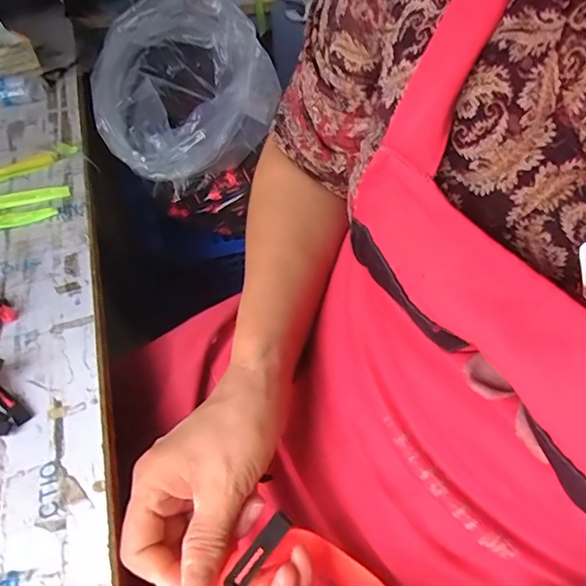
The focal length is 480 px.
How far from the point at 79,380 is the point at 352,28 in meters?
0.337

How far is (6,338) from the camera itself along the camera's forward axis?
44.6 centimetres

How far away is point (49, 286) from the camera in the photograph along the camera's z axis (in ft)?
1.604

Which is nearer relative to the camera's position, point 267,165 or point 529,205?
point 529,205

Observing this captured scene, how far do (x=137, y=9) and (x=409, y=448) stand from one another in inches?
27.19

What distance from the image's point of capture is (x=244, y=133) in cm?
70.4

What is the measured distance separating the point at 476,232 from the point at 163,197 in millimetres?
621

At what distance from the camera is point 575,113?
0.596ft

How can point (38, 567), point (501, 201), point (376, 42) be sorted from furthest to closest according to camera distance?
point (38, 567)
point (376, 42)
point (501, 201)

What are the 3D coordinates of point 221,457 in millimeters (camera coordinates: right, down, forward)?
(-39, 89, 260)

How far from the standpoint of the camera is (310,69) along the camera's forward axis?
299 mm

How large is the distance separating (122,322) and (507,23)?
0.779 m

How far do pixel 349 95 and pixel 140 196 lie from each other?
63.1cm

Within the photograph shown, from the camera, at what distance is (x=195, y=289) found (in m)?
0.866

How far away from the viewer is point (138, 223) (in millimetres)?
875

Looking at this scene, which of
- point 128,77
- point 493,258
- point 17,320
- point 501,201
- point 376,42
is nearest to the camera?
point 493,258

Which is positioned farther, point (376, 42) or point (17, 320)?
point (17, 320)

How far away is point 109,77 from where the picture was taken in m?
0.688

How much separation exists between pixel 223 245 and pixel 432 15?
626mm

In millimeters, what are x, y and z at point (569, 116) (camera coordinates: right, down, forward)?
(104, -66, 183)

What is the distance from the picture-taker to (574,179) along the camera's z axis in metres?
0.190

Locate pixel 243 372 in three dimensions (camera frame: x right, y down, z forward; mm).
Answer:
(-30, 48, 293)

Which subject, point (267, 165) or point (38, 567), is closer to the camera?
point (38, 567)
